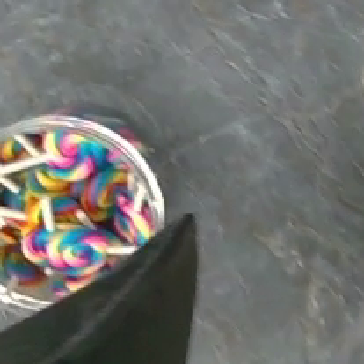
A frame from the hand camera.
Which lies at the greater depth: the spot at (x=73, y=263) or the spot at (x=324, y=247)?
the spot at (x=324, y=247)
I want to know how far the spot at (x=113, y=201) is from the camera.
12.7 in
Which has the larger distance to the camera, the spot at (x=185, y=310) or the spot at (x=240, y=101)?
the spot at (x=240, y=101)
